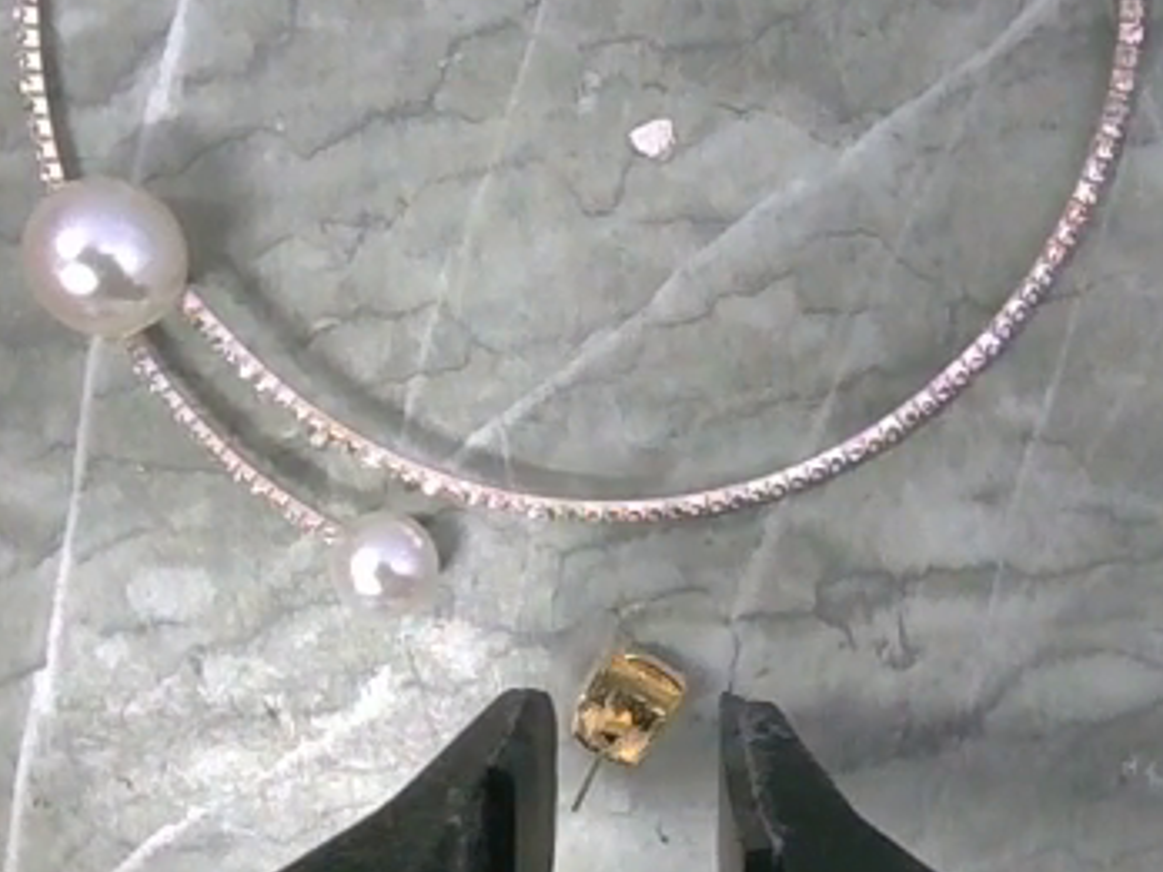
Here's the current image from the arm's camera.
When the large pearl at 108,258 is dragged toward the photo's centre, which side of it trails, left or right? left
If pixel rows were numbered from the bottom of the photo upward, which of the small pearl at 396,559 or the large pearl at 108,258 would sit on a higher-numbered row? the large pearl
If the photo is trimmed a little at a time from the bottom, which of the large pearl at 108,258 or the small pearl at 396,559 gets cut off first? the small pearl
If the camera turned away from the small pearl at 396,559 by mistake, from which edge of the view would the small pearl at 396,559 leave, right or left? left
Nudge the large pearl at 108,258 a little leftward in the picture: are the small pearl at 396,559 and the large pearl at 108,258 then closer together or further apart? further apart
